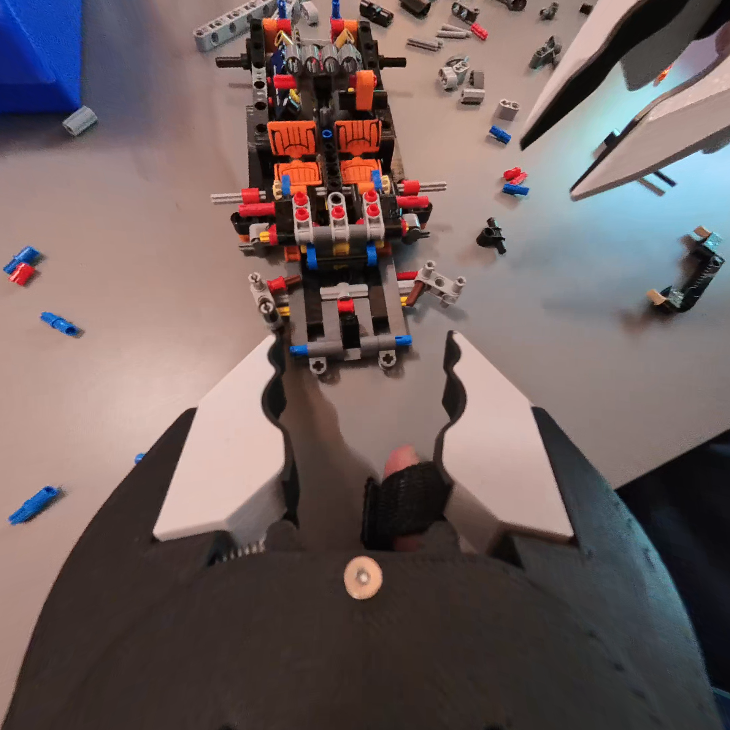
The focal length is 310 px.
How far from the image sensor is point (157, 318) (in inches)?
5.84

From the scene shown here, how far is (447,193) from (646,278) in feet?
0.448

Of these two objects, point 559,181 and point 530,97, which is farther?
point 530,97

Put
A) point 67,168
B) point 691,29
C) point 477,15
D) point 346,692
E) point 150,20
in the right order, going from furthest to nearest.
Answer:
point 477,15
point 150,20
point 67,168
point 691,29
point 346,692

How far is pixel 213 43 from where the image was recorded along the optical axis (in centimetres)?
20.5

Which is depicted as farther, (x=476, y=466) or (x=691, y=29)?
(x=691, y=29)

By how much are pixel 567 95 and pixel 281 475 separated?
15.4cm

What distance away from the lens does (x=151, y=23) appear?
0.206 m

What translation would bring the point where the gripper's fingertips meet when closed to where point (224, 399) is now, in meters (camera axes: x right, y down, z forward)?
(-0.042, 0.026, -0.060)

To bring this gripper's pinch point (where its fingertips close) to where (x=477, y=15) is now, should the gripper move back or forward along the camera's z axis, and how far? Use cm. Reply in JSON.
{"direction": "forward", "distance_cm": 9.3}

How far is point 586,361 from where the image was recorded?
17.0 centimetres

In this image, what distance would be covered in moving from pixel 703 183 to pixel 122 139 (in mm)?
394

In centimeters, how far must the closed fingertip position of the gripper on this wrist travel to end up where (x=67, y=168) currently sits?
18.6

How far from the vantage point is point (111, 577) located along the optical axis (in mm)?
53

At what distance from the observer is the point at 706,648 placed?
12.3cm

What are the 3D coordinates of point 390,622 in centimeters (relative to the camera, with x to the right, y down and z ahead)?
(0.4, 3.7, 4.4)

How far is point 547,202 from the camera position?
0.203m

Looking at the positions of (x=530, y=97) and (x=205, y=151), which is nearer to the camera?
(x=205, y=151)

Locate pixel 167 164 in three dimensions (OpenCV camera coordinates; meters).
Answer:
(-0.113, -0.114, 0.175)

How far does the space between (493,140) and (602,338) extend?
0.154 m

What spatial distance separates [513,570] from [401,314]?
0.381ft

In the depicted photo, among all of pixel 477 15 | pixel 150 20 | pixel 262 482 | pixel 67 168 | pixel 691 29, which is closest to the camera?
pixel 262 482

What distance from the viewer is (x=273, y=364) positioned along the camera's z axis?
0.356ft

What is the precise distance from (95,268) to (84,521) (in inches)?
4.57

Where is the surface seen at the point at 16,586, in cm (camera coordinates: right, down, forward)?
(-12.8, 8.1, 11.2)

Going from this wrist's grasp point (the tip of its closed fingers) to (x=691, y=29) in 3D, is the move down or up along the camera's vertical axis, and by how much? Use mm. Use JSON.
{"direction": "up", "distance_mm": 111}

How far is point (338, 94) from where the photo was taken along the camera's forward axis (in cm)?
14.6
